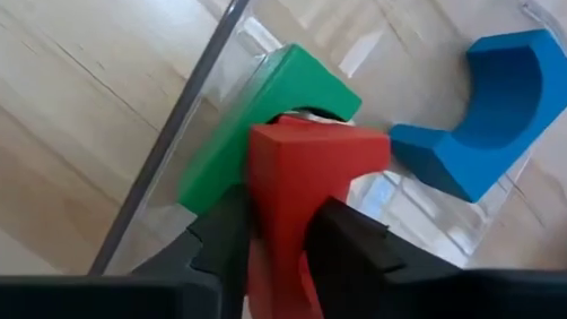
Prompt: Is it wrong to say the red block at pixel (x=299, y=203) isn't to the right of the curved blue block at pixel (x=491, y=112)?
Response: No.

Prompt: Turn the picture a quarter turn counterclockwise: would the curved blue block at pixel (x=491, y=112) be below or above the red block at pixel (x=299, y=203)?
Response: Above.

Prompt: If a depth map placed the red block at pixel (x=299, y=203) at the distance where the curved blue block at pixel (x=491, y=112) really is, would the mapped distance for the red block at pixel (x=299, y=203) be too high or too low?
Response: Too high.

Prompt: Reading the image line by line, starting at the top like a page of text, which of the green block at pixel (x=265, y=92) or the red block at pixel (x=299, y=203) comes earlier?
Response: The green block.

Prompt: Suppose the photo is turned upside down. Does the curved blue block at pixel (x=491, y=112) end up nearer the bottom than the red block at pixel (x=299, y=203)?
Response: Yes.

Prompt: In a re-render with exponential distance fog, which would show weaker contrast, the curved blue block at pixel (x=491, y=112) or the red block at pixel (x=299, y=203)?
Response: The curved blue block.

